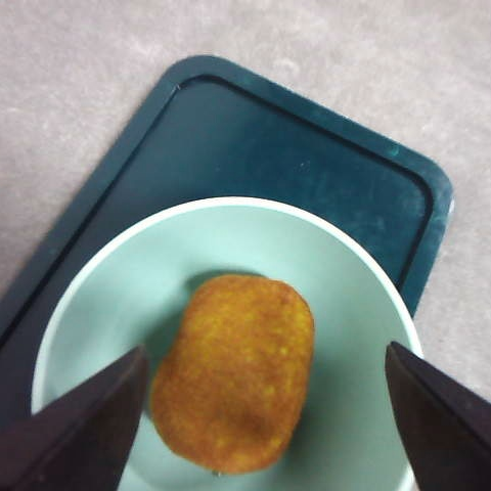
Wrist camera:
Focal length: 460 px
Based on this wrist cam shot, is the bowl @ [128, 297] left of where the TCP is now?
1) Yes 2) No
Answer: 1
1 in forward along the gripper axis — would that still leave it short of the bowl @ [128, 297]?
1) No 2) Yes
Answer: 2
